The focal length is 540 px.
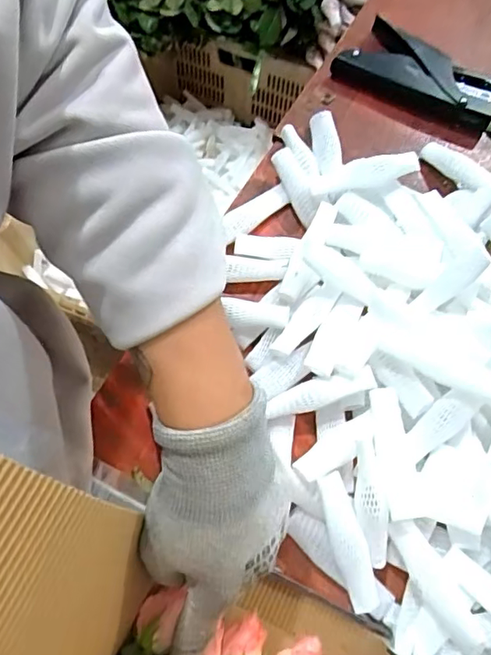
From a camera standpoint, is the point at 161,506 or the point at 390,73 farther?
the point at 390,73

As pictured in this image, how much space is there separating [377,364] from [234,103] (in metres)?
1.074

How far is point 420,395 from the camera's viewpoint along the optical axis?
1.264 ft

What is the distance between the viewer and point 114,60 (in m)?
0.242

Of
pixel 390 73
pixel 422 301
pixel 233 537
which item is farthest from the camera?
pixel 390 73

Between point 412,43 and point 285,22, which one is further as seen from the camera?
point 285,22

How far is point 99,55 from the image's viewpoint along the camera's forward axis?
23.8cm

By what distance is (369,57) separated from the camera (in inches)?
20.14

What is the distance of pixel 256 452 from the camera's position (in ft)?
0.877

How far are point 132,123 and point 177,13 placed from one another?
100.8cm

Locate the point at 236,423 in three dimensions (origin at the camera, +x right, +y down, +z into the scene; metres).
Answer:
(-0.004, 0.045, 0.255)

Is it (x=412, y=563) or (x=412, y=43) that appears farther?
(x=412, y=43)

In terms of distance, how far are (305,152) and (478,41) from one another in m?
0.291

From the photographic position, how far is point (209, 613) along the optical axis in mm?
288

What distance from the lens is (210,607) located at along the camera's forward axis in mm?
286

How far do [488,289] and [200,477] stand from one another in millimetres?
285

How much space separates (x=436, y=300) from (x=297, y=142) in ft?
0.641

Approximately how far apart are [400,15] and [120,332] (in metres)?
0.510

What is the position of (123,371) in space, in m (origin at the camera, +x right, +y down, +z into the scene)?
(-0.096, 0.035, 0.429)

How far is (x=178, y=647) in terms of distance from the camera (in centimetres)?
30.0

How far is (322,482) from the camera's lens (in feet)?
1.216

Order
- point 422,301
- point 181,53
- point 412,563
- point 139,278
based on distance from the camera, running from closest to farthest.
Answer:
point 139,278
point 412,563
point 422,301
point 181,53

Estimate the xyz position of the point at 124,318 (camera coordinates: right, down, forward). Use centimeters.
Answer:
(-5.6, -0.4, 25.2)
